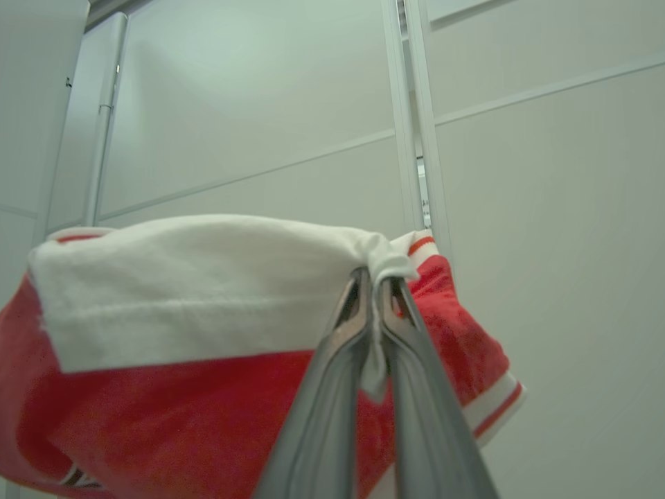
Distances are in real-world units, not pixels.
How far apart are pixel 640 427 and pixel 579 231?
26.9 centimetres

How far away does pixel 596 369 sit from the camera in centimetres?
43.1

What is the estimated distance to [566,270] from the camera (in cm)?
45.4

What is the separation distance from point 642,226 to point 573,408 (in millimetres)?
266

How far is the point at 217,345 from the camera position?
0.403 feet

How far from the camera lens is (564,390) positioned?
1.471ft

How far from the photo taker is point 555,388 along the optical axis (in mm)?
454

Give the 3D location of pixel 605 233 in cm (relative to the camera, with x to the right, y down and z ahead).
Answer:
(37.5, -2.2, 43.4)

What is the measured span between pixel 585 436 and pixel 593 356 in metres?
0.111

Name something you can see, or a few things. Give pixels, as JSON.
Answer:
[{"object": "white band", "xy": [197, 291]}]

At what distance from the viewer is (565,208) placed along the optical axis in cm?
45.7

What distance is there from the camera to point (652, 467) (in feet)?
1.284

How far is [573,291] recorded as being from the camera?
450mm

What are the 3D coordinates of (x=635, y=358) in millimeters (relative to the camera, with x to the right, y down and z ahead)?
(401, 145, 411)

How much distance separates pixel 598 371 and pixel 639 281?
134 mm
